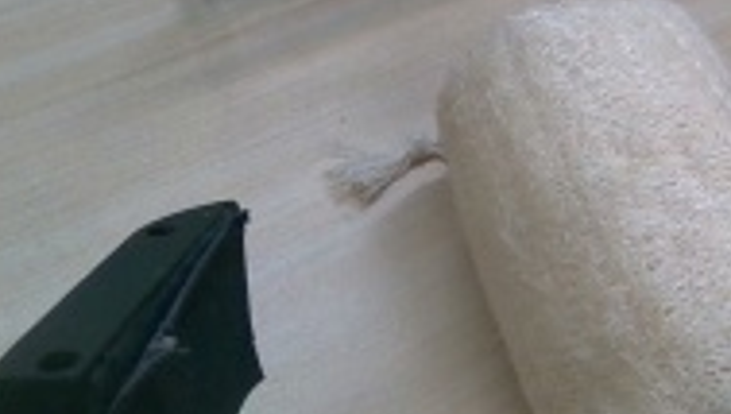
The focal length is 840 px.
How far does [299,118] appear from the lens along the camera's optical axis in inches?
7.55

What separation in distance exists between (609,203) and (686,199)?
12 millimetres

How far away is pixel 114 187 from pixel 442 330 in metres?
0.073

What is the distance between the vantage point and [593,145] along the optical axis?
13.6cm

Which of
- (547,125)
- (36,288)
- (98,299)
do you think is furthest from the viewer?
(36,288)

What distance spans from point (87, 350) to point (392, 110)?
0.442 feet

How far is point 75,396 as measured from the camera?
67 mm

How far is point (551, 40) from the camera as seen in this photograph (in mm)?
144

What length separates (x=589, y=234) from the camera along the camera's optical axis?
0.132 metres

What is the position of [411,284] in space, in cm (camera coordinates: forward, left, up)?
(17.9, -1.0, -1.6)

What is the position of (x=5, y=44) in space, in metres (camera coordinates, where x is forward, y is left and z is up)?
(0.185, 0.074, 0.034)

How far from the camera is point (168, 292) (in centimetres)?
8.1

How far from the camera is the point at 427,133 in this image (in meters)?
0.197

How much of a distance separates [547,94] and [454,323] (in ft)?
0.191

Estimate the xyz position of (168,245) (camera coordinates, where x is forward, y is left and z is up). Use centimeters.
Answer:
(8.9, 2.0, -0.4)

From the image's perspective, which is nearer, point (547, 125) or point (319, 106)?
point (547, 125)

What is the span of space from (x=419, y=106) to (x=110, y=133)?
6.9cm

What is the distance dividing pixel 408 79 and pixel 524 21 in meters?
0.058

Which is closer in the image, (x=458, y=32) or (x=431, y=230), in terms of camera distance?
(x=431, y=230)

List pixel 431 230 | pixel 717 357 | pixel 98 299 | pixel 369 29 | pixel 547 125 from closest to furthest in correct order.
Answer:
pixel 98 299, pixel 717 357, pixel 547 125, pixel 431 230, pixel 369 29

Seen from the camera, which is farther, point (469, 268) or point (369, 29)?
point (369, 29)

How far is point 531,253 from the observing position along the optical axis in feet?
0.456

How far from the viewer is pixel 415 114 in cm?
19.9
